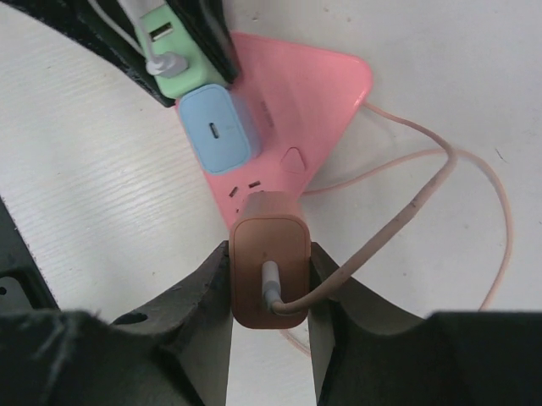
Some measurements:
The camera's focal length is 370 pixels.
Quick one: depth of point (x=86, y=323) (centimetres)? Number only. 4.0
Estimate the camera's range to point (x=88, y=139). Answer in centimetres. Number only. 25.6
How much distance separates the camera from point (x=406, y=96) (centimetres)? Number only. 25.4
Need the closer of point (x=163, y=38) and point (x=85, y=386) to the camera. point (x=85, y=386)
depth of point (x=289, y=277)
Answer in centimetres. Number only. 13.5
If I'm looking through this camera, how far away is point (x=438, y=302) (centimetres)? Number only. 27.7
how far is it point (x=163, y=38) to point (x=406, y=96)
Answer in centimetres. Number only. 16.6
